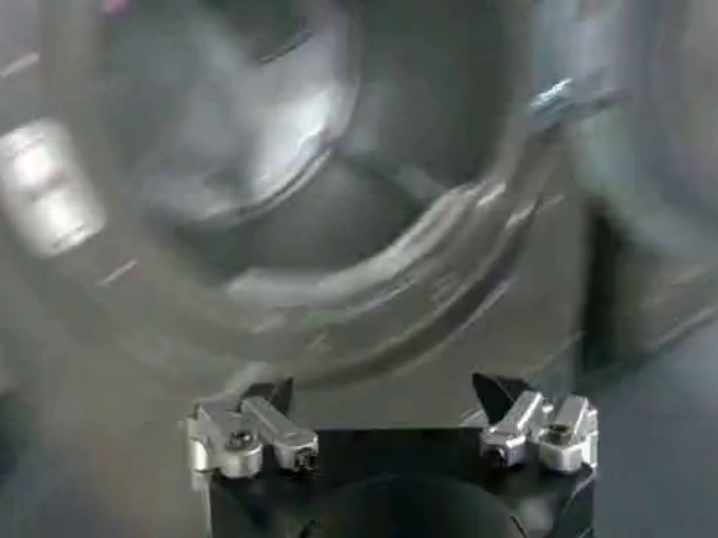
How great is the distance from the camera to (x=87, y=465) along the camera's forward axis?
43.3cm

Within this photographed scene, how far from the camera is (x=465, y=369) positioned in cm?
61.6

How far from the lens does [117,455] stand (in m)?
0.44

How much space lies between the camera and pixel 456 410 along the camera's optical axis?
630 mm

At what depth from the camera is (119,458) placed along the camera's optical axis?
43.9 cm

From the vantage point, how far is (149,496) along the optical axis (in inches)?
17.84

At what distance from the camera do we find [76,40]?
1.043 feet

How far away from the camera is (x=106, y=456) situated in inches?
17.11

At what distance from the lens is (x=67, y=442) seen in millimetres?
423

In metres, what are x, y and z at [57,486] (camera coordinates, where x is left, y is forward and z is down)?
(0.271, 0.433, 0.196)
